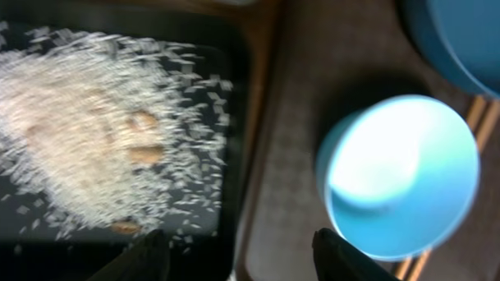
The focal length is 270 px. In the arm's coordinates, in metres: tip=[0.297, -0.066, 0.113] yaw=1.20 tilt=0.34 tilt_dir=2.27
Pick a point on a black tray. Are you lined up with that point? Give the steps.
Black tray: at (52, 266)
Going straight down, the gripper lands at: (212, 167)
Gap right in the picture ≈ -0.122 m
Gap up in the picture ≈ -0.073 m
Picture right, in the arm's axes = (cos(yaw), sin(yaw)) = (cos(1.20), sin(1.20)) = (0.362, 0.932)
Picture up, in the arm's axes = (-sin(yaw), cos(yaw)) = (-0.932, 0.362)
Move = gap right * picture right + gap up * picture up = -0.122 * (0.362, 0.932) + (-0.073) * (-0.932, 0.362) = (0.024, -0.140) m
Goal = tip + move = (0.297, -0.066) + (0.024, -0.140) = (0.321, -0.206) m
Distance to move = sqrt(0.024^2 + (-0.140)^2) = 0.142 m
Lined up (within 0.02 m)? 0.142 >= 0.02, so no
